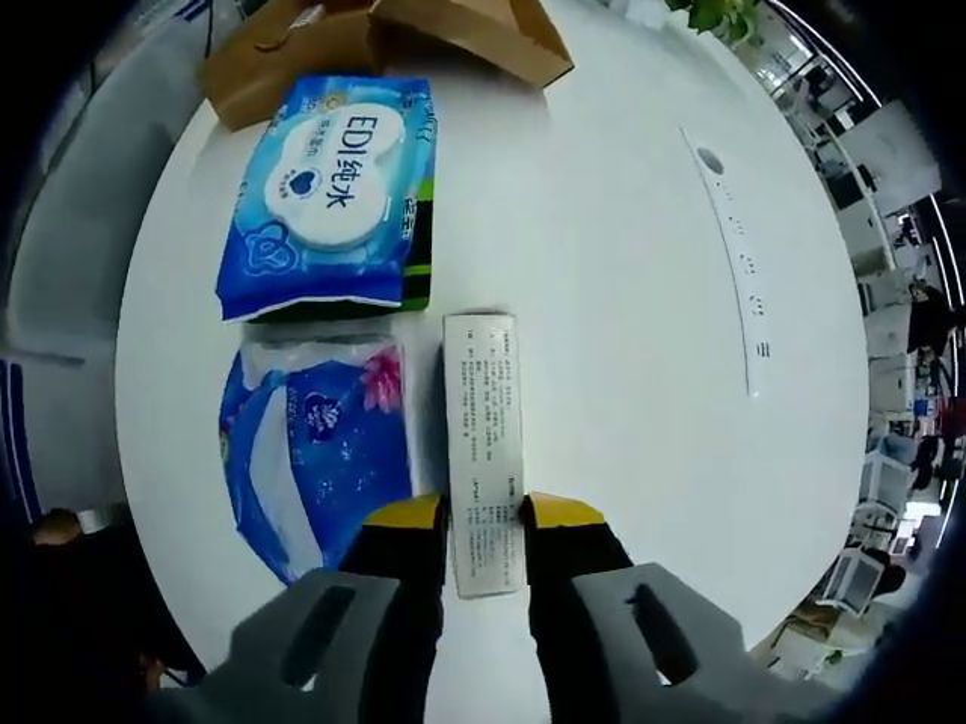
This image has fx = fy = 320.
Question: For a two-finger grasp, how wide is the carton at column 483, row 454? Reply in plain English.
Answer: Roughly 2.7 centimeters.

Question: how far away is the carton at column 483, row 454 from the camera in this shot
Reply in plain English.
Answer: About 11.2 centimeters from the camera.

